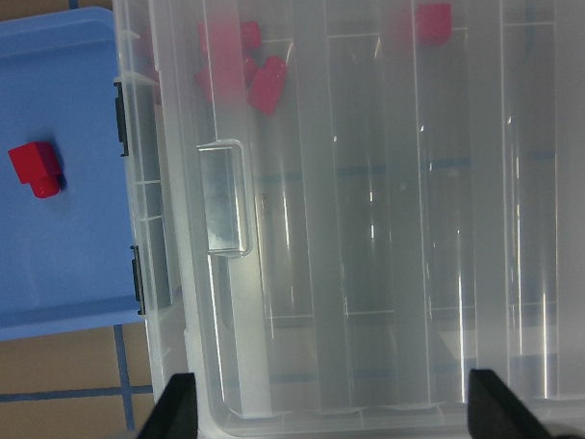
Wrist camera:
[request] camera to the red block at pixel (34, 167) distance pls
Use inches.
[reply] 18.4 inches.
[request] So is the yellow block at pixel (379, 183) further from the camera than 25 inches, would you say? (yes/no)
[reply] Yellow block not found.
